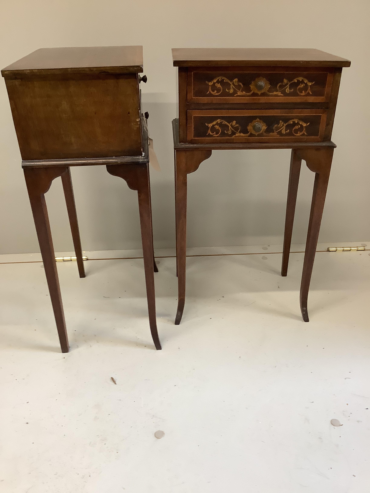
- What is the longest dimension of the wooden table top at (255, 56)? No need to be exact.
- 0.4 meters
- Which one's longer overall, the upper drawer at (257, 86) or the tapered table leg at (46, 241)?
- The tapered table leg
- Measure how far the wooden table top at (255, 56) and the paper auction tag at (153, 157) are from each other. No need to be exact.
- 0.3 meters
